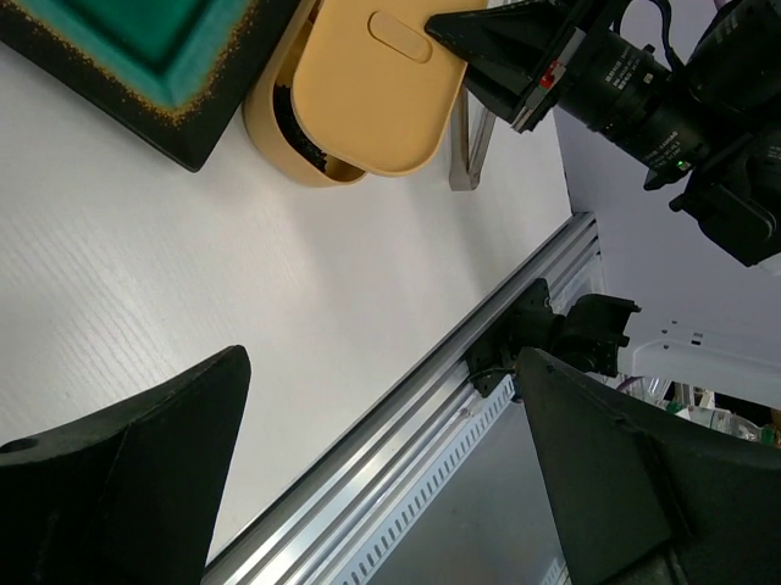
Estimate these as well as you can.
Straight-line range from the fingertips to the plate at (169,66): 0.264 metres.
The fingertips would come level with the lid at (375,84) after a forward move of 0.227 metres.
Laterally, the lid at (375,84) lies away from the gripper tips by 0.011 metres left.
